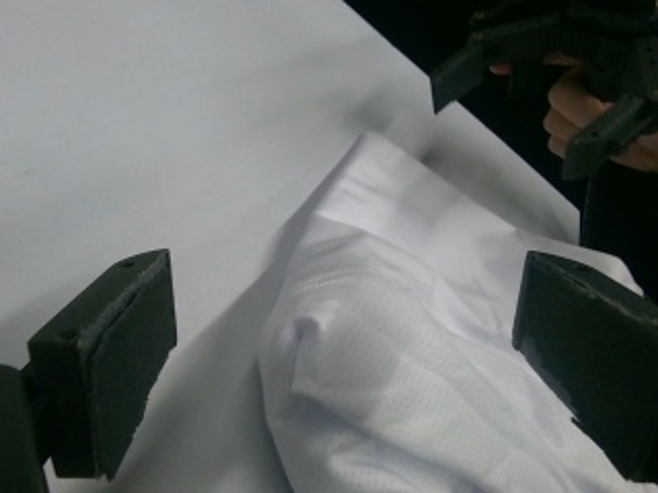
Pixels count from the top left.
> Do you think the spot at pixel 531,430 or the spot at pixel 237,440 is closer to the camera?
the spot at pixel 237,440
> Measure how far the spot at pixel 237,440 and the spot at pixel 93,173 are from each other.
101 millimetres
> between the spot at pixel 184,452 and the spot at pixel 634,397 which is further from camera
the spot at pixel 184,452
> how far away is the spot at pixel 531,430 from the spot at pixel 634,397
106 millimetres
